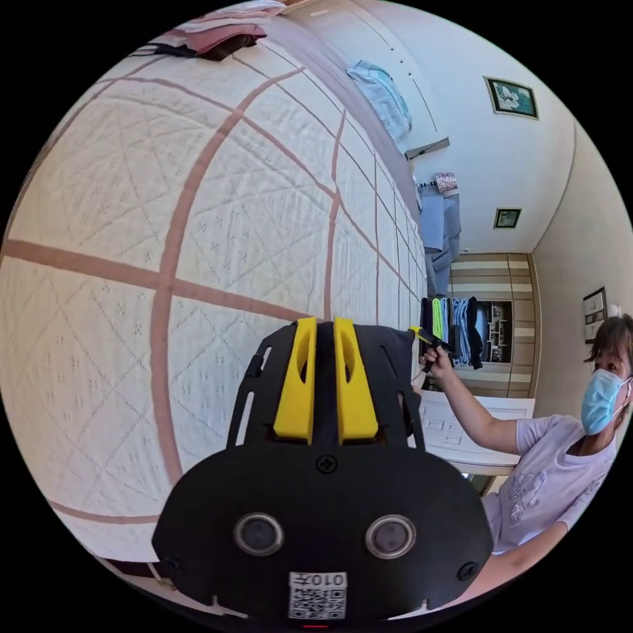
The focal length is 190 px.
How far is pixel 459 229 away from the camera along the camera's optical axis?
1.775 meters

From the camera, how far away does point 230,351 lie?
119 millimetres

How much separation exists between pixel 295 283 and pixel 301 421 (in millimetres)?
127

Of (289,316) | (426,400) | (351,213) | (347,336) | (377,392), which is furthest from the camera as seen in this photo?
(426,400)

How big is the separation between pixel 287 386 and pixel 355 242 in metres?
0.244

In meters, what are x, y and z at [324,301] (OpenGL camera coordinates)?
(0.006, 0.024, -0.202)

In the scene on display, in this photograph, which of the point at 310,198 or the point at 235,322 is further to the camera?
the point at 310,198

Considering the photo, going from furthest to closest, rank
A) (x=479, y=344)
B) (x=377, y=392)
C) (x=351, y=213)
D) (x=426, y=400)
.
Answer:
(x=426, y=400) > (x=479, y=344) > (x=351, y=213) > (x=377, y=392)

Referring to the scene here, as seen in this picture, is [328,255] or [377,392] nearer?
[377,392]

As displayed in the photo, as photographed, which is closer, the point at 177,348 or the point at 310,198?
the point at 177,348

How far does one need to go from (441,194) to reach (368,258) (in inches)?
76.23

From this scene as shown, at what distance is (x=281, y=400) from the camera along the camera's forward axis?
72mm

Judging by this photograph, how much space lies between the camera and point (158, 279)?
8.1cm

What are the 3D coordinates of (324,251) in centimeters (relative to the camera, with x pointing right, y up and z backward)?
(0.6, 8.0, -20.0)

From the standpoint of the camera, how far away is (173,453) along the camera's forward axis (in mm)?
78

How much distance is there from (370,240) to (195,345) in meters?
0.313

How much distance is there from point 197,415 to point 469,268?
12.894 feet

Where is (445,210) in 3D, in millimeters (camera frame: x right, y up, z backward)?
(1327, 1182, -1453)

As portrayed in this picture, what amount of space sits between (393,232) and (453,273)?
11.172 ft

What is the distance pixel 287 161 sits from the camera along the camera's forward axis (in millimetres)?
147

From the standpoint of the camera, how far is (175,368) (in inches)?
3.51

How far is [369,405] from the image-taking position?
7.0 centimetres

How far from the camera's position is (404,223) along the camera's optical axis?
0.563 m
